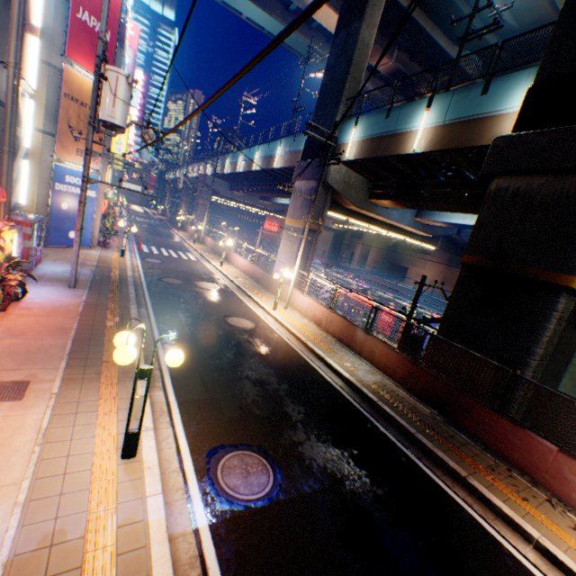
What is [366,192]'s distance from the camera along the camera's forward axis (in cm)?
2048

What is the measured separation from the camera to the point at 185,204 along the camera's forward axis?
5781 centimetres

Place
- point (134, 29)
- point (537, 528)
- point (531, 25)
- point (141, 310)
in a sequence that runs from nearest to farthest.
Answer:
point (537, 528) → point (141, 310) → point (531, 25) → point (134, 29)

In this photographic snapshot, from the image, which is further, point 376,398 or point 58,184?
point 58,184

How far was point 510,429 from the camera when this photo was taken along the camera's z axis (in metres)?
7.49

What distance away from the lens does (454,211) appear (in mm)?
17062

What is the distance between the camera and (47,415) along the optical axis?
5.18m

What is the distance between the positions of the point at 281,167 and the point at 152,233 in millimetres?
18163

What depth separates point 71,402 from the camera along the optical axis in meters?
5.61

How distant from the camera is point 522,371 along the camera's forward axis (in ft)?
29.0

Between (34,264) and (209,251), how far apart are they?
62.2 feet

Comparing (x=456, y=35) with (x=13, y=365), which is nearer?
(x=13, y=365)

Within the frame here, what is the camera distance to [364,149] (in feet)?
55.0

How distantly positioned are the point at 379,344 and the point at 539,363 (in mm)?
4885

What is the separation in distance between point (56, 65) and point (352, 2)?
57.4 ft

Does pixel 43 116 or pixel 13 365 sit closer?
pixel 13 365

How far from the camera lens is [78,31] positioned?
13.9 m

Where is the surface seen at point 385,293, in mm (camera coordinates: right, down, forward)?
(9801, 587, 28906)

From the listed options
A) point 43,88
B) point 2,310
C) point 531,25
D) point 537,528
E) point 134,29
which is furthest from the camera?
point 134,29

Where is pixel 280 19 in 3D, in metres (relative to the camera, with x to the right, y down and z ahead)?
(-0.74, -25.99, 27.86)

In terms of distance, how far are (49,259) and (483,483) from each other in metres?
18.4

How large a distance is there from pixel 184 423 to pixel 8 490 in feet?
9.03

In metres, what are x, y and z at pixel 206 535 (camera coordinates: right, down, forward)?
(-1.17, 3.57, 4.15)
